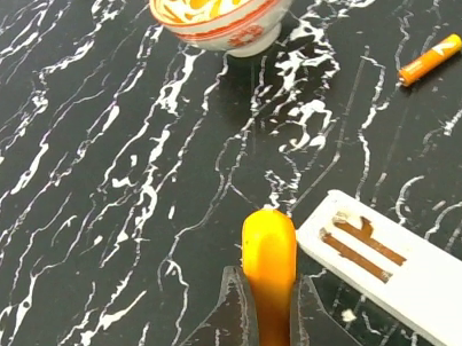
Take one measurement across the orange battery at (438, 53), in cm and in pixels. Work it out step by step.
True span ≈ 4.4 cm
Edge pixels: (402, 80), (460, 39)
Span in pixels = √((460 - 402)² + (80 - 39)²) = 71 px
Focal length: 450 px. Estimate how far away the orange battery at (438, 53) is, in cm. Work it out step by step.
Depth = focal length × true span / span in pixels = 450 × 4.4 / 71 = 27.9 cm
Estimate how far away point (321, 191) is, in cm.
26.8
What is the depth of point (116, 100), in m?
0.39
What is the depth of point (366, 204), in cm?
25.4
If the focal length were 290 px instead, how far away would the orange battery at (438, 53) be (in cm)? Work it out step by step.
Depth = focal length × true span / span in pixels = 290 × 4.4 / 71 = 18.0 cm
